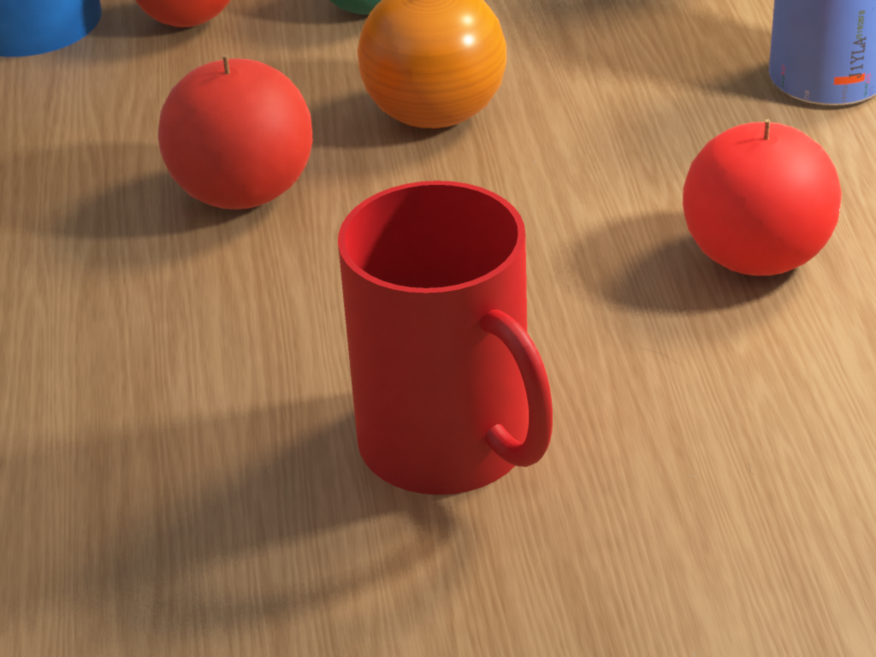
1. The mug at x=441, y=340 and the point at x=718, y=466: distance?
14.7 cm
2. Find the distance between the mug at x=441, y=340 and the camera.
75.9 cm
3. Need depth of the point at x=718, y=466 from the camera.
82.0 cm
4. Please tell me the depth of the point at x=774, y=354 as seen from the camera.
87.6 cm
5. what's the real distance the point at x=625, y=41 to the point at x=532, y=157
13.1 cm
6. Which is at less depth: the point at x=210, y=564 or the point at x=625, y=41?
the point at x=210, y=564
